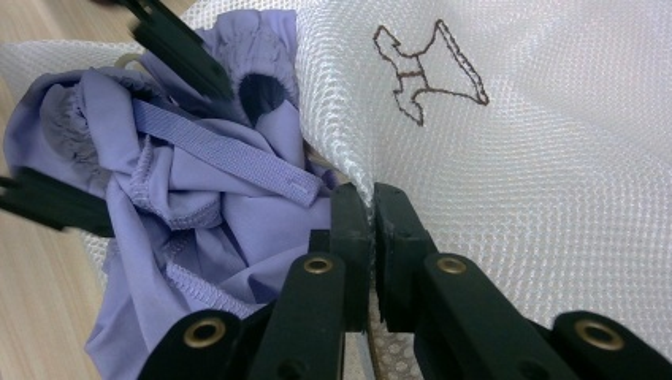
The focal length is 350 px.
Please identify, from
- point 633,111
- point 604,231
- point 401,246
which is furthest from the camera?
point 633,111

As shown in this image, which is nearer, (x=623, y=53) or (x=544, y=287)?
(x=544, y=287)

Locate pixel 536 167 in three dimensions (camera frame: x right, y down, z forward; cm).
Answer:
(9.9, -1.1, 16.9)

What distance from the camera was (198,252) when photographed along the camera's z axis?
0.13 metres

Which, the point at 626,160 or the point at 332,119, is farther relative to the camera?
the point at 626,160

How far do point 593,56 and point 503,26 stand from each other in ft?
0.19

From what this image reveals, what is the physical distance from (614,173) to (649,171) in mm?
20

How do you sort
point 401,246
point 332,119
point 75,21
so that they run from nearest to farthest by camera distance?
point 401,246, point 332,119, point 75,21

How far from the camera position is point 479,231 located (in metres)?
0.14

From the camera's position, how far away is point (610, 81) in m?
0.20

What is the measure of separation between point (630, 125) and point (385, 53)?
0.479ft

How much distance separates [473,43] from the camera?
20.4 cm

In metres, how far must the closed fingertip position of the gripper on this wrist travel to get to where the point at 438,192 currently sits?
0.05

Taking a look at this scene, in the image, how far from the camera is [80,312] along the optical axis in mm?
197

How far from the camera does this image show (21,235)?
0.22 metres

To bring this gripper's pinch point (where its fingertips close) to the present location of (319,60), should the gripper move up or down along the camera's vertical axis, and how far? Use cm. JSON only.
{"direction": "up", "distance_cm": 5.5}

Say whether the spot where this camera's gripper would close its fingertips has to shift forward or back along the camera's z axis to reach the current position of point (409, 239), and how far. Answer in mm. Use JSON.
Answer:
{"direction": "back", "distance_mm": 38}

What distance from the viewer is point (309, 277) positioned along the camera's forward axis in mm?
66

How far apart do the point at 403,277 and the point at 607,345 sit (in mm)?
36

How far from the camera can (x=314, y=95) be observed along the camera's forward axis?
122mm

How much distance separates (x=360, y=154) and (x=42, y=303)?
220 millimetres

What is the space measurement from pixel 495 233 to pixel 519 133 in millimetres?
73

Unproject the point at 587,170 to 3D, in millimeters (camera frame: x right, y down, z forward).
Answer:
(126, -10, 171)

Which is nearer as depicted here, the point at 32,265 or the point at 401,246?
the point at 401,246

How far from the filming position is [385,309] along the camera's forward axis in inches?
3.09

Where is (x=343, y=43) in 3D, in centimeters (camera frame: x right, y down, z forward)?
(0.3, -6.2, 14.6)

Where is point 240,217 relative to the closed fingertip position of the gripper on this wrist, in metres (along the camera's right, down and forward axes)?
(-0.043, 0.004, 0.013)
